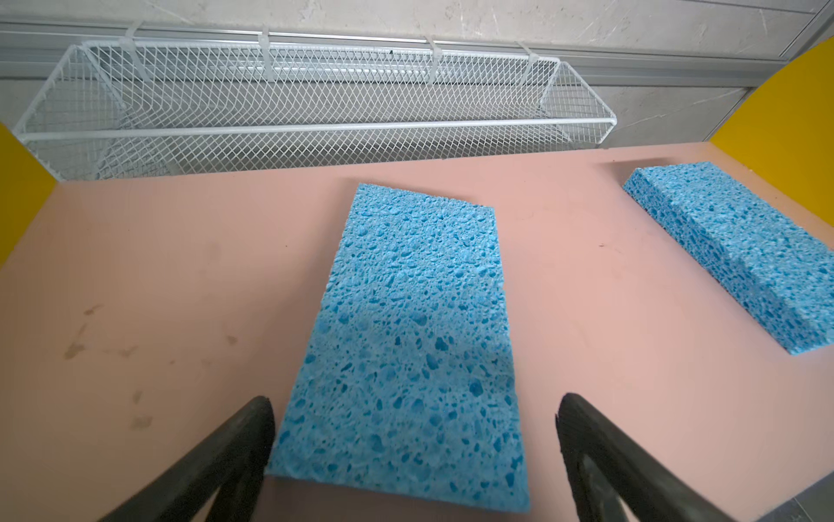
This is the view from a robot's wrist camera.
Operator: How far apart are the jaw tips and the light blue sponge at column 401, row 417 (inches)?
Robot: 0.3 in.
